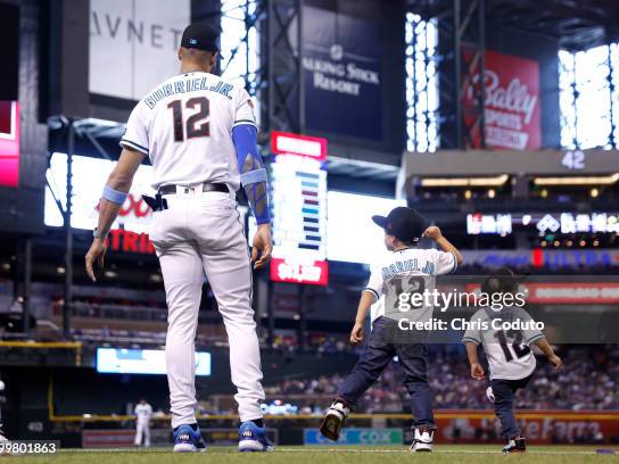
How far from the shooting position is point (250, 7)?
46.2m

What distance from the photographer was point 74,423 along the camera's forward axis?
106 ft

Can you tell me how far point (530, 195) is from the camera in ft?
175

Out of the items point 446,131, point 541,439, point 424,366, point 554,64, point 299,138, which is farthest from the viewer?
point 554,64

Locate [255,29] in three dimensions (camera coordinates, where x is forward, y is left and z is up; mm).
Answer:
(47496, 2235, 8399)

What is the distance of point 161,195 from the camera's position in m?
6.72

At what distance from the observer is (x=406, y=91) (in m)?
55.2

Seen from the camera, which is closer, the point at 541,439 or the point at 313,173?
the point at 541,439

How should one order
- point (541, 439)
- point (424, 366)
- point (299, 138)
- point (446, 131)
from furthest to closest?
point (446, 131) > point (299, 138) > point (541, 439) > point (424, 366)

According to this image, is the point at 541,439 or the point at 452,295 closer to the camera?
the point at 452,295

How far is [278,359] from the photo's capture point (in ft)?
138

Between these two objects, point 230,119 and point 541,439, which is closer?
point 230,119

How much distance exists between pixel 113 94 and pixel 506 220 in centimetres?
1882

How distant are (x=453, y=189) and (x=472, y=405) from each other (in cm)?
2193

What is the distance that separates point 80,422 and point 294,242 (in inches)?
564

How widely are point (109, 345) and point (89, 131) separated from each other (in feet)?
31.9

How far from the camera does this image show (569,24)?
6285 centimetres

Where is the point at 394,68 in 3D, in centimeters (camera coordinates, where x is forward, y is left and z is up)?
(5405, -399, 769)

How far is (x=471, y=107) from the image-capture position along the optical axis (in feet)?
183

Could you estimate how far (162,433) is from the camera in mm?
31452

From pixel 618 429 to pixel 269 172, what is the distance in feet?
57.4

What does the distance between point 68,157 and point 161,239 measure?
33.9 meters

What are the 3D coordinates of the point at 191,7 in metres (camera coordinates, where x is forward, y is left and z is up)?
(45.87, 4.70, 8.97)
